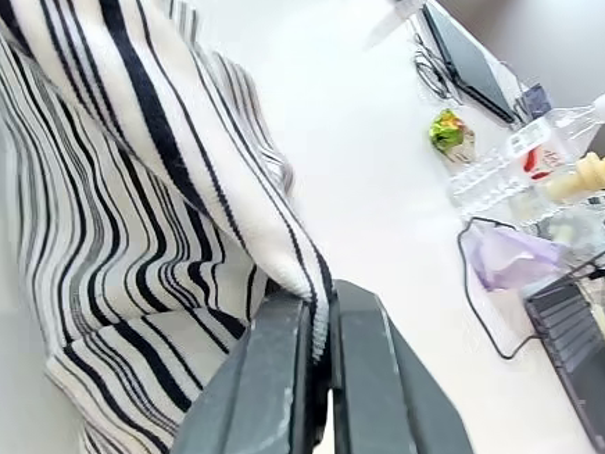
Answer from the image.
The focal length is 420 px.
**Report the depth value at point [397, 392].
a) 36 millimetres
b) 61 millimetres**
b

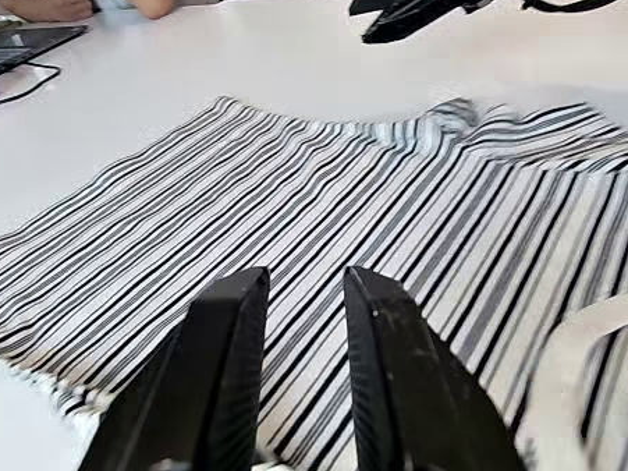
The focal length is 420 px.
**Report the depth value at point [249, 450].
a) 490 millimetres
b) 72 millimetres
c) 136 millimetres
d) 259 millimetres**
b

